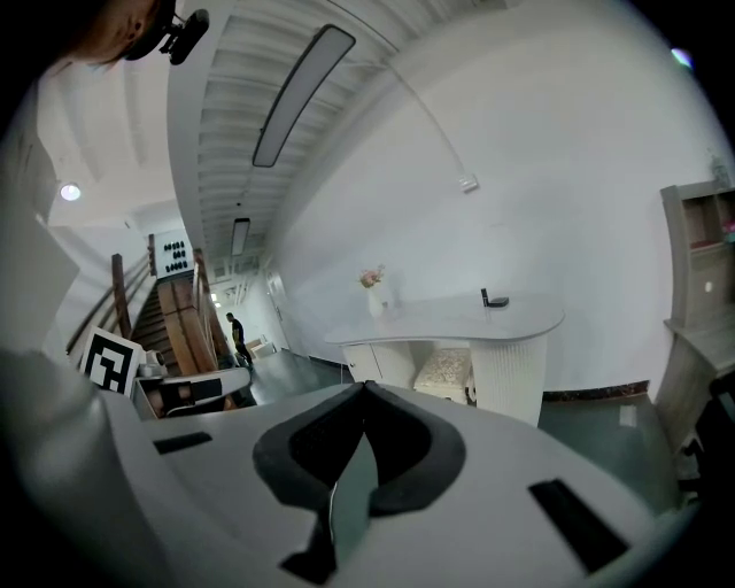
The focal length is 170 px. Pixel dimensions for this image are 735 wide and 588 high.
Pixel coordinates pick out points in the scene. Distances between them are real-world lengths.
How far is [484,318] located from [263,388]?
2913mm

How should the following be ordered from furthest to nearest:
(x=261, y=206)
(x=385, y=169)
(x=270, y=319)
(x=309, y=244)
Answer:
(x=270, y=319)
(x=261, y=206)
(x=309, y=244)
(x=385, y=169)

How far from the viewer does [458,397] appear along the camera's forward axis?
0.674m

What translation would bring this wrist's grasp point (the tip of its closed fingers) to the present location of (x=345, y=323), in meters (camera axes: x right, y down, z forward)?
(-0.232, 0.245, 1.720)

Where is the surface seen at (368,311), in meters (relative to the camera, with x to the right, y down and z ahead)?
(0.006, 0.146, 1.532)

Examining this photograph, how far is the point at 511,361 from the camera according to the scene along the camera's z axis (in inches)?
17.10

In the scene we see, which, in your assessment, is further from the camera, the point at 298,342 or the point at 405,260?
the point at 298,342

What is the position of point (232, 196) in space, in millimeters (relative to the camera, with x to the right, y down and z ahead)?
(-1667, -1220, 1649)

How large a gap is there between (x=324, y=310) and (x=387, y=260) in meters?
1.149

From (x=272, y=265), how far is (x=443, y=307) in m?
3.145

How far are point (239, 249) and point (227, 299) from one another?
2.298m

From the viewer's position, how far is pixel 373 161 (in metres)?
1.069

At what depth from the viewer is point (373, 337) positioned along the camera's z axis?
2.417 feet

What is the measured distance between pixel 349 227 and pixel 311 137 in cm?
108.5

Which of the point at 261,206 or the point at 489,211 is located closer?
the point at 489,211

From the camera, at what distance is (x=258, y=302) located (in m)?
4.381

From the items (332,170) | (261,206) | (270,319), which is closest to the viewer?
(332,170)

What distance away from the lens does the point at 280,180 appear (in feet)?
5.869

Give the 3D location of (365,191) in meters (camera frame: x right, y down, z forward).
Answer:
(-0.013, -0.790, 1.195)

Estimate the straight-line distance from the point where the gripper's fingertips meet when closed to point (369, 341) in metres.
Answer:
0.653

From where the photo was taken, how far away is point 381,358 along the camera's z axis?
0.852 m

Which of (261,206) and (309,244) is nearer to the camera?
(309,244)

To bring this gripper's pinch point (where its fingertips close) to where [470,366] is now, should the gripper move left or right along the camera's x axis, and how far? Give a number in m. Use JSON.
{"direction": "right", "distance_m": 0.564}

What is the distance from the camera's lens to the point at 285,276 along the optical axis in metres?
2.682

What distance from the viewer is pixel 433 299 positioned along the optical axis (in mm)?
1065

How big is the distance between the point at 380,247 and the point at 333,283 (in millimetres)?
728

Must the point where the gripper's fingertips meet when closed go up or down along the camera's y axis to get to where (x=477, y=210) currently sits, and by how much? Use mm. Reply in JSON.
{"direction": "up", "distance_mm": 491}
